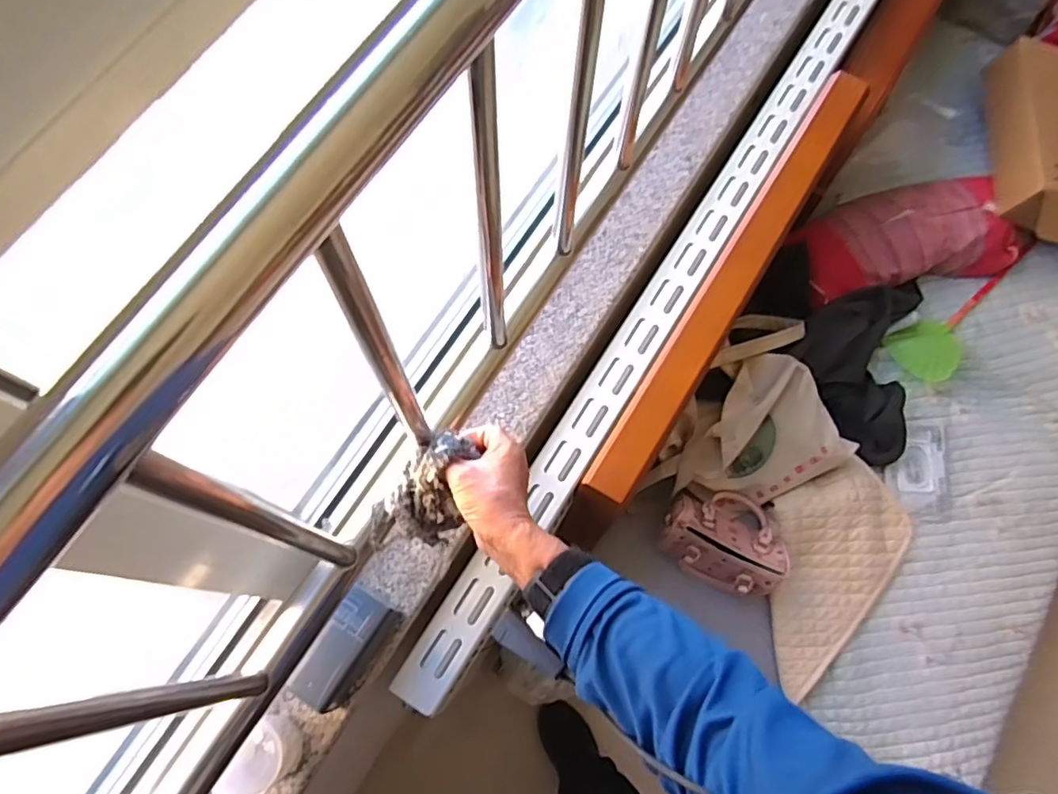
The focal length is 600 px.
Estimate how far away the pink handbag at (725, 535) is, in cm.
97.5
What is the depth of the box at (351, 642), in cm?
64.5
